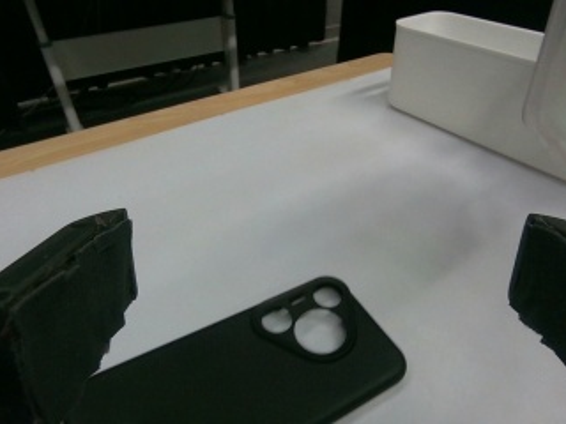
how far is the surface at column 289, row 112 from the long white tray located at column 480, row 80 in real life About 20.3 cm apart.
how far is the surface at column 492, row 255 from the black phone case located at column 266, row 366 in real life About 18.6 cm apart.
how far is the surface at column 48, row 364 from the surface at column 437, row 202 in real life About 31.4 cm apart.
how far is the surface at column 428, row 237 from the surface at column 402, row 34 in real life About 23.7 cm apart.
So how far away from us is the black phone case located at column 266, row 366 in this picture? Somewhere near 19.8 cm.
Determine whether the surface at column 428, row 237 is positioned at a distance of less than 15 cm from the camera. Nope.
